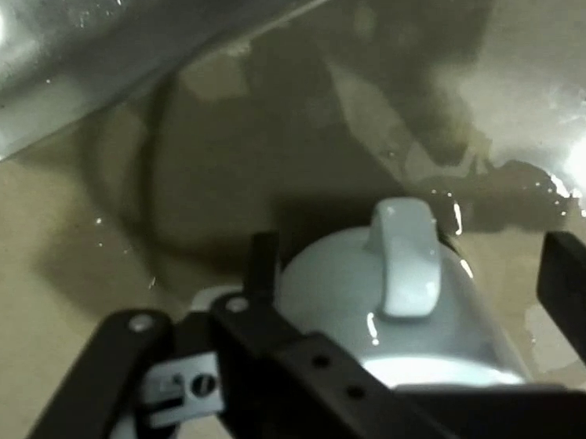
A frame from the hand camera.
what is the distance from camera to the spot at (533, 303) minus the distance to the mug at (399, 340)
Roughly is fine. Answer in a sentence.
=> It's 8 centimetres farther away.
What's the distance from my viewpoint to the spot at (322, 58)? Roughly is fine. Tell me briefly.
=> About 17 centimetres.
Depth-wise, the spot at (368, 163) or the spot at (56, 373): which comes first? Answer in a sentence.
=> That's the spot at (368, 163).
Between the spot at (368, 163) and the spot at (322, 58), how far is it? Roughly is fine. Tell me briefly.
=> approx 4 centimetres
